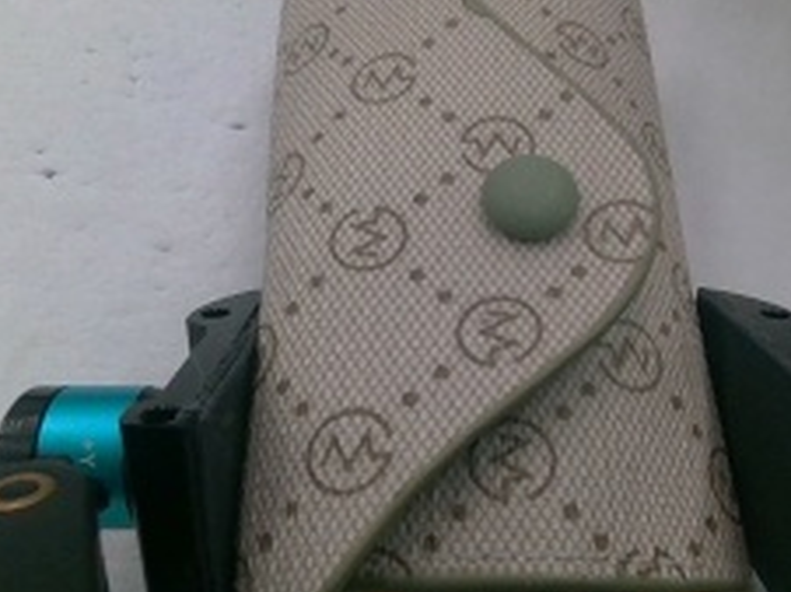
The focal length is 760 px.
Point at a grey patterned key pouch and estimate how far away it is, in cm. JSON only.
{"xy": [488, 488], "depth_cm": 7.8}
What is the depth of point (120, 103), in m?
0.138
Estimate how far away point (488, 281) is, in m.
0.081
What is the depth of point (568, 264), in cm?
8.2
